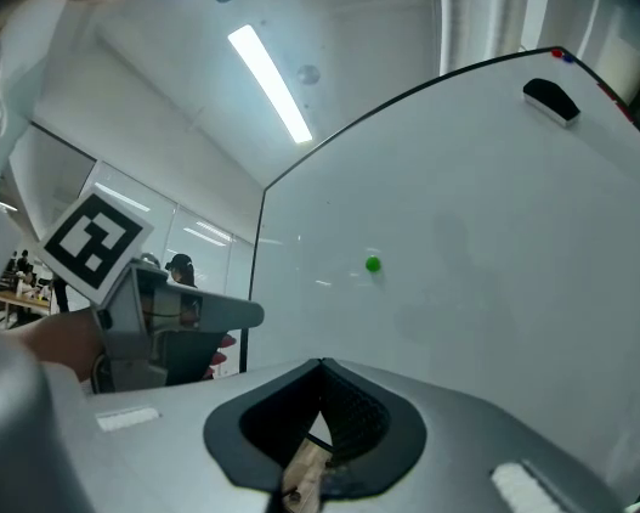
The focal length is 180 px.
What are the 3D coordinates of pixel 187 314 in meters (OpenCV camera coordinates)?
(-0.101, 0.043, 0.118)

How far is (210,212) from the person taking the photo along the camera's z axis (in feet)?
7.97

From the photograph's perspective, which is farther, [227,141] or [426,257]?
[227,141]

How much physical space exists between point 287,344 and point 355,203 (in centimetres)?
42.4

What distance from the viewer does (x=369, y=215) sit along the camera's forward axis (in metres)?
0.40

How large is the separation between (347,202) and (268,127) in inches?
92.32

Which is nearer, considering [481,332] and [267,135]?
[481,332]

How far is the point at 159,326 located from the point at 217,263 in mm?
2850

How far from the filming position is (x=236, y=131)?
212.4cm

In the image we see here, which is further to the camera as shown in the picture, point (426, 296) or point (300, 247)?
point (300, 247)

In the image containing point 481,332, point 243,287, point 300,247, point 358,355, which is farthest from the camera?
point 243,287

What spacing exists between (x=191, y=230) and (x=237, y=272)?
1.01 meters

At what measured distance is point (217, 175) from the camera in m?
2.48

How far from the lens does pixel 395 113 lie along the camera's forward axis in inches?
16.22

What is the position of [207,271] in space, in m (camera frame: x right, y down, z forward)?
(-1.622, 0.200, 2.389)

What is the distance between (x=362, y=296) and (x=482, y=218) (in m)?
0.26

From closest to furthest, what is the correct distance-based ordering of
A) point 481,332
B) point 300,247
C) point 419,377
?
1. point 481,332
2. point 419,377
3. point 300,247

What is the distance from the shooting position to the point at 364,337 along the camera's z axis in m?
0.33

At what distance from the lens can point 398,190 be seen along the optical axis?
36.1 centimetres

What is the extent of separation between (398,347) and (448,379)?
3.90 inches

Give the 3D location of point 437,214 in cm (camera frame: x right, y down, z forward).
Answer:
(21.1, -7.8, 29.5)

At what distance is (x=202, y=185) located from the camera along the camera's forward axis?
226.4cm

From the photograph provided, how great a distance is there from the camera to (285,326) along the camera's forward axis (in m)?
0.51
